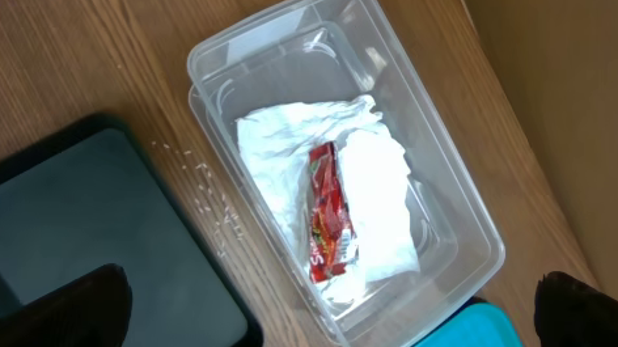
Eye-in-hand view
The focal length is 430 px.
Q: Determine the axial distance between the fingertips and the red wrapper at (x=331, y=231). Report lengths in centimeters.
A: Roughly 26.1 centimeters.
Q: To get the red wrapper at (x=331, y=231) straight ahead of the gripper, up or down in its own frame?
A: Down.
